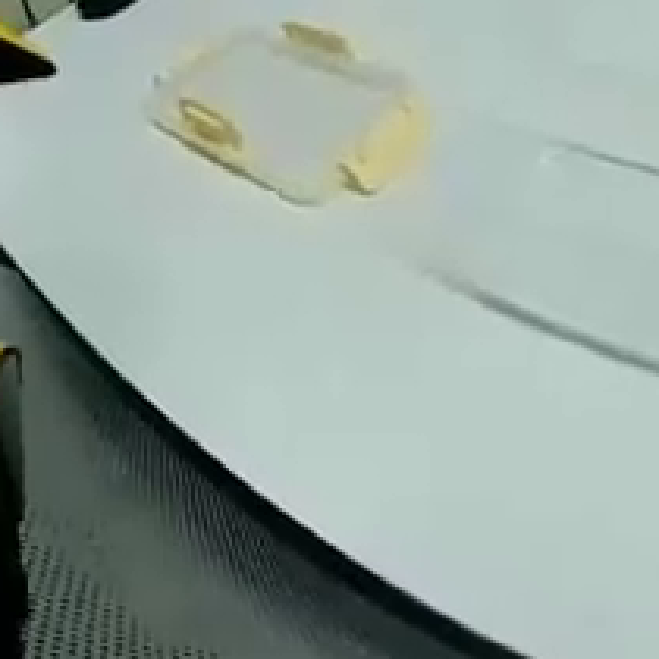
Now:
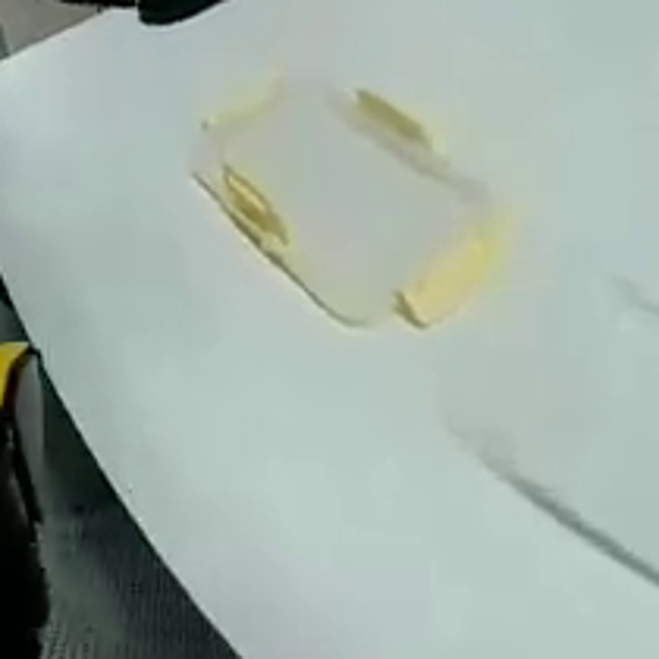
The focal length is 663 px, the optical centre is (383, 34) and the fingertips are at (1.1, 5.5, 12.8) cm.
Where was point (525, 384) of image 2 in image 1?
[468, 221]
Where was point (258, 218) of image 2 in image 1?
[215, 135]
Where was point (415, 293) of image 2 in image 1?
[360, 166]
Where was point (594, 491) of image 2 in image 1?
[547, 293]
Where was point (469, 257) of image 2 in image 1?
[402, 134]
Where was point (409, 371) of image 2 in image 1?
[362, 230]
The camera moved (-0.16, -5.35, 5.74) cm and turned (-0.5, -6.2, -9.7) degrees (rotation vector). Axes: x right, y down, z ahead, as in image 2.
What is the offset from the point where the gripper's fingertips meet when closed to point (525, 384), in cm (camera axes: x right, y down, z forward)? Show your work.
In image 1: (468, 221)
Lens distortion: too large to triangulate
Depth ≈ 25.2 cm
Right of the camera ≈ 6.1 cm
Down from the camera ≈ 15.1 cm
Offset = (right, down, depth) − fingertips = (6.1, 15.1, 25.2) − (1.1, 5.5, 12.8) = (5.0, 9.6, 12.4) cm
Between the fingers? no
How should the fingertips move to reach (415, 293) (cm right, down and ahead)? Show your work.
In image 1: (360, 166)
Lens distortion: too large to triangulate
Depth ≈ 29.0 cm
Right of the camera ≈ 1.5 cm
Down from the camera ≈ 12.0 cm
Offset = (right, down, depth) − fingertips = (1.5, 12.0, 29.0) − (1.1, 5.5, 12.8) = (0.4, 6.5, 16.2) cm
Between the fingers? no
